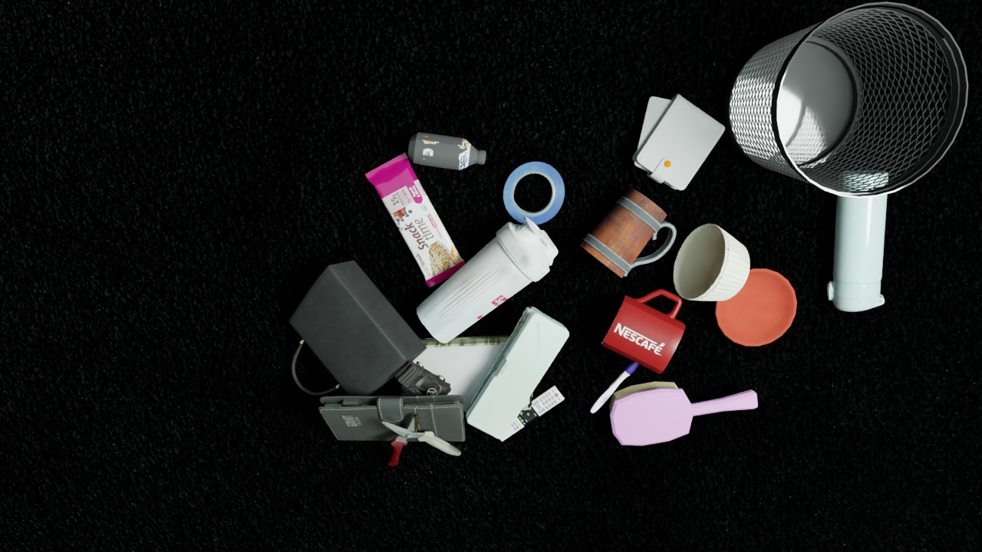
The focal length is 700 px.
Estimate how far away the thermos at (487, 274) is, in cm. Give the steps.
Edges: (432, 337), (545, 231)
Actual span across the line of sight ≈ 23.0 cm
Apparent span = √((545 − 432)² + (337 − 231)²) = 155 px
Distance = focal length × actual span / apparent span = 700 × 23.0 / 155 = 103.9 cm
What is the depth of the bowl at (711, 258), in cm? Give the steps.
Edges: (673, 268), (751, 268)
Actual span across the line of sight ≈ 11.4 cm
Apparent span = 751 − 673 = 78 px
Distance = focal length × actual span / apparent span = 700 × 11.4 / 78 = 102.3 cm
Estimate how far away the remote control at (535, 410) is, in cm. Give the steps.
Edges: (498, 438), (562, 395)
Actual span across the line of sight ≈ 12.5 cm
Apparent span = √((562 − 498)² + (438 − 395)²) = 77 px
Distance = focal length × actual span / apparent span = 700 × 12.5 / 77 = 113.6 cm
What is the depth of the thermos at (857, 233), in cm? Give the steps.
Edges: (860, 171), (854, 312)
Actual span across the line of sight ≈ 20.9 cm
Apparent span = √((860 − 854)² + (312 − 171)²) = 141 px
Distance = focal length × actual span / apparent span = 700 × 20.9 / 141 = 103.8 cm
